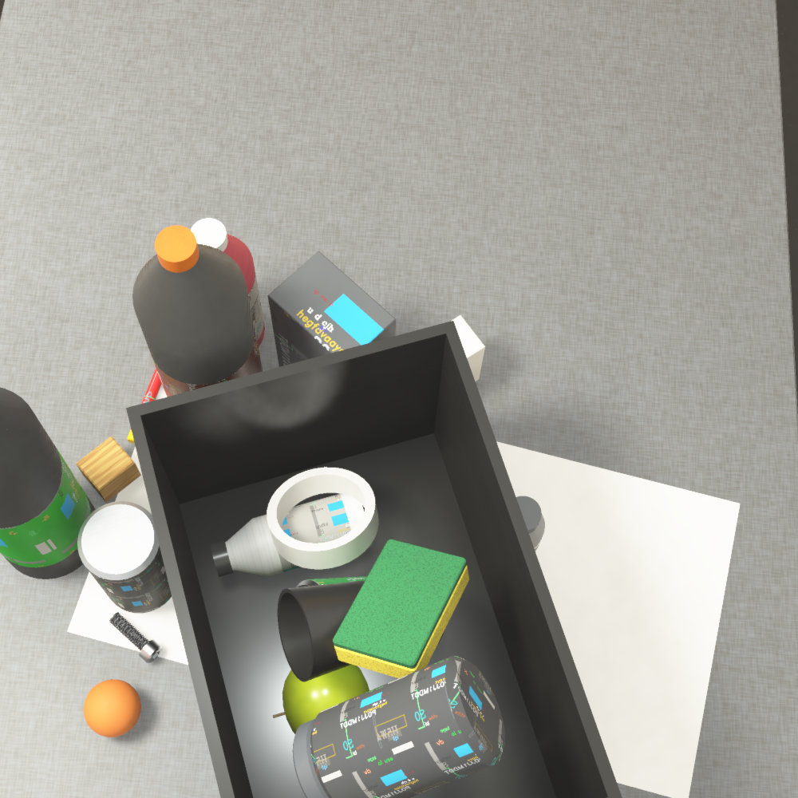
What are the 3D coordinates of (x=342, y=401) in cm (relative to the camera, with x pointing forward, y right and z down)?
(108.8, -4.6, 0.2)

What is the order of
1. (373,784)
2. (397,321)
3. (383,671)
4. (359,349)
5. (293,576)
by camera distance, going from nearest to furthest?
1. (373,784)
2. (383,671)
3. (359,349)
4. (293,576)
5. (397,321)

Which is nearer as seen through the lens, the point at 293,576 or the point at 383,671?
the point at 383,671

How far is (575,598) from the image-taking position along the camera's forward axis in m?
1.170

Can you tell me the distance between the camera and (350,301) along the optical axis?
1.107 metres

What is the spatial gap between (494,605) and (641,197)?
0.453 meters

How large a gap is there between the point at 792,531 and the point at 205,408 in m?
0.550

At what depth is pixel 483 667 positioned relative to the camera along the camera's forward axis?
44.97 inches

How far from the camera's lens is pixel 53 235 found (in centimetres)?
130.1

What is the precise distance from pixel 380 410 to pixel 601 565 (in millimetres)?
247

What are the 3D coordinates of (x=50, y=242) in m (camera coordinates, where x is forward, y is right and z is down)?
(1.298, -0.343, -0.154)

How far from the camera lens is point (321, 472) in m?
1.140

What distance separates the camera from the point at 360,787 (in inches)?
35.28

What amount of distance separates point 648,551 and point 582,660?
11.7 centimetres

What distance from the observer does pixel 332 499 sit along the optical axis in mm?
1151

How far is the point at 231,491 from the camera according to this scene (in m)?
1.199

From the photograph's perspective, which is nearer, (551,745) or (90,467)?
(551,745)
